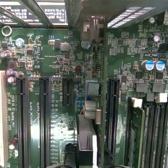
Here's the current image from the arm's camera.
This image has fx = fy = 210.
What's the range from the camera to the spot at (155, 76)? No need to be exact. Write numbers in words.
nineteen centimetres
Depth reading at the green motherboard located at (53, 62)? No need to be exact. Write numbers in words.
nineteen centimetres
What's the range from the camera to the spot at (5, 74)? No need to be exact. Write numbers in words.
eighteen centimetres
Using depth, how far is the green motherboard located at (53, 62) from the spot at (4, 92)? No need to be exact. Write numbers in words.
five centimetres
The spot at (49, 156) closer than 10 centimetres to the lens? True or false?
false
